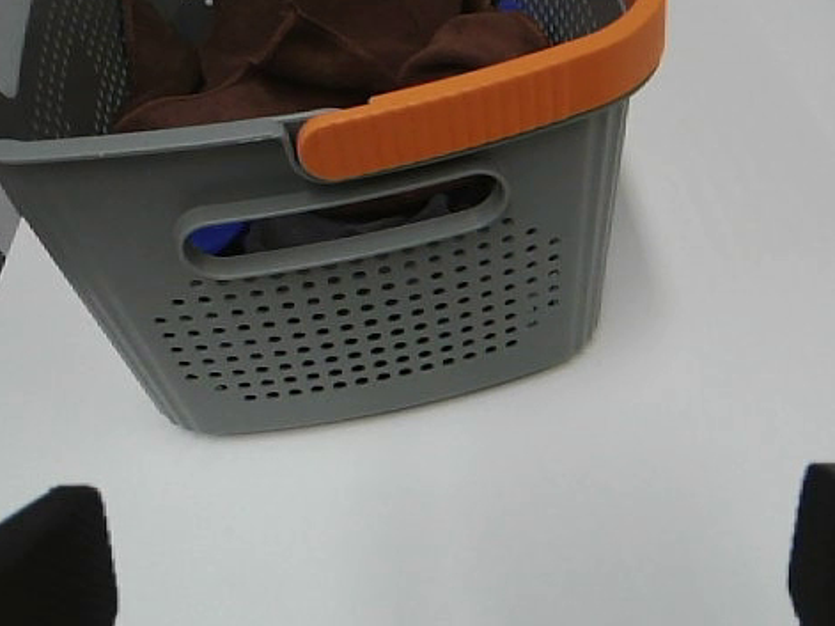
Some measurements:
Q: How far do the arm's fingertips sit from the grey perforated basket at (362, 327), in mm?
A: Something like 255 mm.
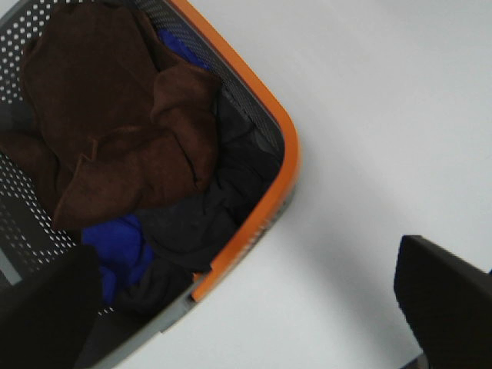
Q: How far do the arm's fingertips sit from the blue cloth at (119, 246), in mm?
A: Something like 329 mm.
